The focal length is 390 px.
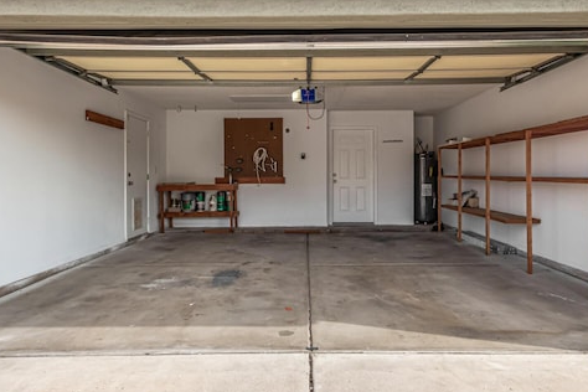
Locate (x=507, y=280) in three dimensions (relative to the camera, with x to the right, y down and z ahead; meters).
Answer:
(2.18, 0.86, 3.92)

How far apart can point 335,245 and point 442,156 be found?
3319 millimetres

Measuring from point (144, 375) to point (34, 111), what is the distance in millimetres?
3165

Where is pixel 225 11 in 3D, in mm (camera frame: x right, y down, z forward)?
(-404, -1091, 2246)

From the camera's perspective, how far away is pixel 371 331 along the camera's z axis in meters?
2.70

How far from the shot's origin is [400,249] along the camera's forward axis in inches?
219

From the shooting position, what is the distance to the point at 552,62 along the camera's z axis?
3.91 meters

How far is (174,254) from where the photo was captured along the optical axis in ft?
17.7

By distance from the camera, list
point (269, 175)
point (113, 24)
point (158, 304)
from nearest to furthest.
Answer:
point (113, 24), point (158, 304), point (269, 175)

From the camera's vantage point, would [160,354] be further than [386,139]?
No

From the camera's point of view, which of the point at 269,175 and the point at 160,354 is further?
the point at 269,175

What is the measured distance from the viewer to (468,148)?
6.16 meters

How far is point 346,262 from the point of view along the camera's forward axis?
15.9 feet

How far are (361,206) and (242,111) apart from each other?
3.09 metres

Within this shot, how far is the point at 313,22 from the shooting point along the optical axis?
232 centimetres

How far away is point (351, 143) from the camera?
7.90 m

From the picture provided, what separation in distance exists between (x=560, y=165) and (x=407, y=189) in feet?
12.3

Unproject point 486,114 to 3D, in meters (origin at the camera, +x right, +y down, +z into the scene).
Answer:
(2.98, -1.26, 5.83)

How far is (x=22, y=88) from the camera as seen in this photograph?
3818mm

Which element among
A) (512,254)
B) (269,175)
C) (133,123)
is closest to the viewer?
(512,254)

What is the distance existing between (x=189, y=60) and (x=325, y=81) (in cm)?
183

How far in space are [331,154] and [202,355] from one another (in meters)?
5.96

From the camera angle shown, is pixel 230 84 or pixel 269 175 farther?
pixel 269 175
